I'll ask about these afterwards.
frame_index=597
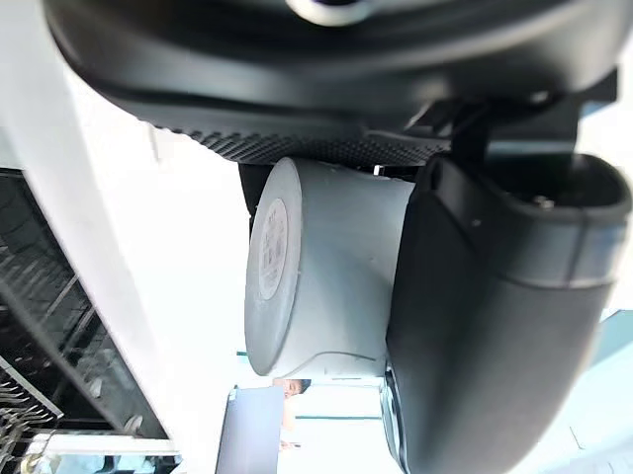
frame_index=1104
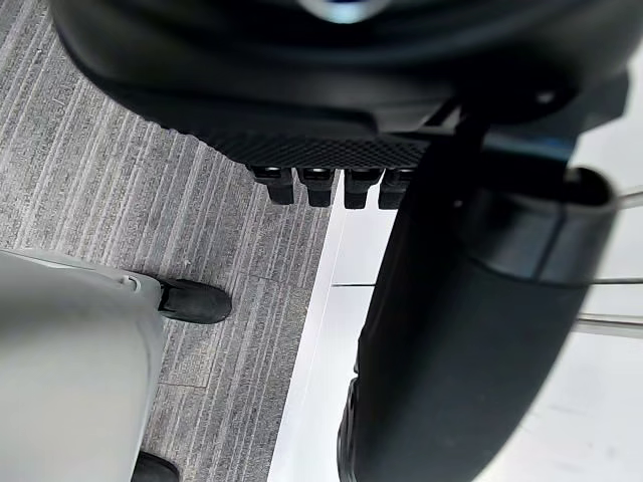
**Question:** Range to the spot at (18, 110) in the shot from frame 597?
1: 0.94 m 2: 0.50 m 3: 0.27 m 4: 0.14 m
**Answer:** 4: 0.14 m

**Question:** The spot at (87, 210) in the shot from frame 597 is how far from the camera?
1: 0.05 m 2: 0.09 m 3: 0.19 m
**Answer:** 3: 0.19 m

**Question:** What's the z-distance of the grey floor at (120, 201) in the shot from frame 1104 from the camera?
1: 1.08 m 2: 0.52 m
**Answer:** 2: 0.52 m

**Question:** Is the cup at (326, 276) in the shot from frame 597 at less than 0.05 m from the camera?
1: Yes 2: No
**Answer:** 2: No

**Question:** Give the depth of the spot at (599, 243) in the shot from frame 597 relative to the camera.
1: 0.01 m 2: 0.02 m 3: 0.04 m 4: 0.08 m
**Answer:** 3: 0.04 m

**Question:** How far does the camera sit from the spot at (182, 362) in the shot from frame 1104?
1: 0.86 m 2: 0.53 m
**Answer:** 2: 0.53 m

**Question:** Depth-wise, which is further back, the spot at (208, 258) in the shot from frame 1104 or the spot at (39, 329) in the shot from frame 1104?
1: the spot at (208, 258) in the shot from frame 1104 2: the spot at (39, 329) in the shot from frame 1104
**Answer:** 1: the spot at (208, 258) in the shot from frame 1104

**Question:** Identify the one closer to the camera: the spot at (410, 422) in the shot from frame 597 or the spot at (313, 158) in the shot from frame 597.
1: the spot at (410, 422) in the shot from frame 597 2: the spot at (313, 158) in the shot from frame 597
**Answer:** 1: the spot at (410, 422) in the shot from frame 597

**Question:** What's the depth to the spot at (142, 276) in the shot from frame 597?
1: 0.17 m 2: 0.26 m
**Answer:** 2: 0.26 m

